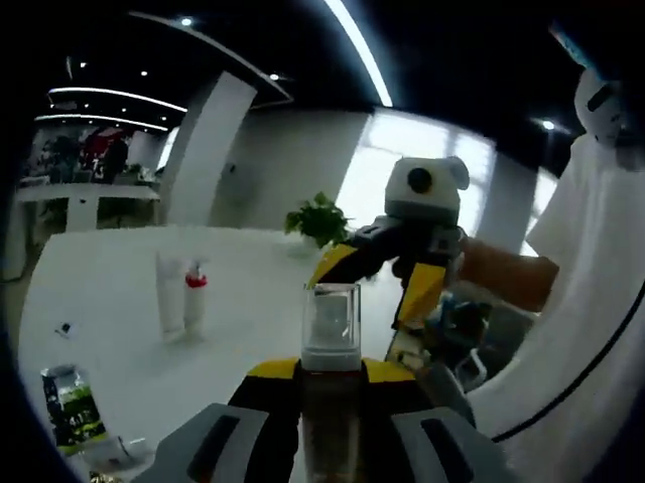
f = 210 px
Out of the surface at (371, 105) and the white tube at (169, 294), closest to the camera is the white tube at (169, 294).
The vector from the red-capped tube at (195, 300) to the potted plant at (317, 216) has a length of 0.902m.
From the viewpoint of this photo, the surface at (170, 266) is 0.263m away.
